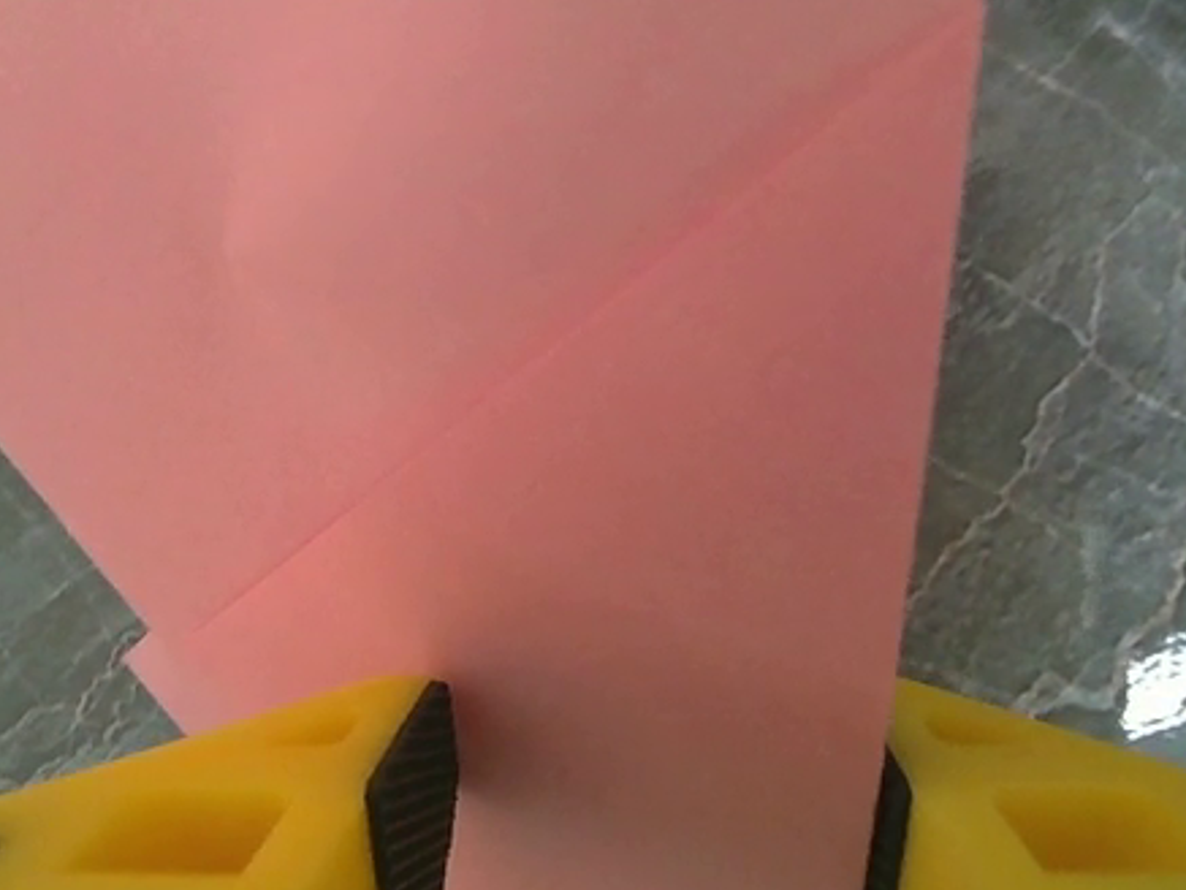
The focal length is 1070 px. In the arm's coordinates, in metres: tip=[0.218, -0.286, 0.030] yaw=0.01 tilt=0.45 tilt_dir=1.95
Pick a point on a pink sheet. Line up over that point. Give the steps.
Pink sheet: pixel (131, 123)
Where the gripper would land: (670, 651)
Gap right in the picture ~ -0.053 m
Gap up in the picture ~ 0.057 m
Picture right, in the arm's axes = (cos(yaw), sin(yaw)) = (cos(0.01), sin(0.01)) = (1.000, 0.010)
Picture up, in the arm's axes = (-sin(yaw), cos(yaw)) = (-0.010, 1.000)
Move = gap right * picture right + gap up * picture up = -0.053 * (1.000, 0.010) + 0.057 * (-0.010, 1.000) = (-0.054, 0.056) m
Goal = tip + move = (0.218, -0.286) + (-0.054, 0.056) = (0.164, -0.230) m
Distance to move = sqrt((-0.054)**2 + 0.056**2) = 0.078 m
Lined up already (within 0.02 m)? 0.078 >= 0.02, so no
